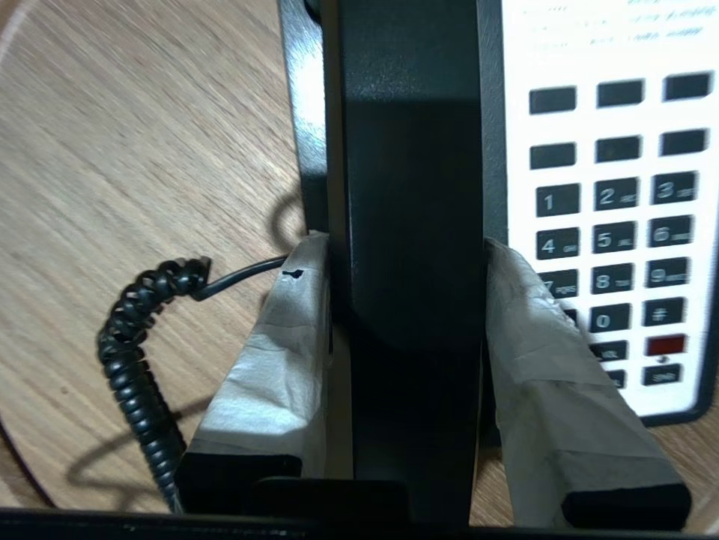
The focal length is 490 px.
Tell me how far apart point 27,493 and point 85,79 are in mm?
193

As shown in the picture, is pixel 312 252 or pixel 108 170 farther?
pixel 108 170

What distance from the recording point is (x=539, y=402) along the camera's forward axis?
66mm

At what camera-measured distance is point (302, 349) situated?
0.244 feet

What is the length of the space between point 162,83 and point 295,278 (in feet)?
0.542

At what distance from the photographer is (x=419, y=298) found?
0.097 metres

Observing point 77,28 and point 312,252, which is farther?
point 77,28

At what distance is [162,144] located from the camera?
219mm

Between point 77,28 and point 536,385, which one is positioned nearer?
point 536,385

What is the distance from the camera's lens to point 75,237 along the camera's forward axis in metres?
0.224

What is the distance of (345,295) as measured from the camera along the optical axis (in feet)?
0.320

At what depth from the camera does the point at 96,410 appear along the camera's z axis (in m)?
0.233

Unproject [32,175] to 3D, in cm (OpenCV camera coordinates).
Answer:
(-14.3, -4.2, 21.8)

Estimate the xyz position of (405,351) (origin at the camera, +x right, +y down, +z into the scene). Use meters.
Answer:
(0.010, 0.016, 0.097)

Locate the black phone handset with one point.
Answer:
(407, 188)

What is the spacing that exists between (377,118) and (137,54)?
165 mm

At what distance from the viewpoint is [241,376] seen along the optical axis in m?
0.070

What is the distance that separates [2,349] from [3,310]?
19 mm
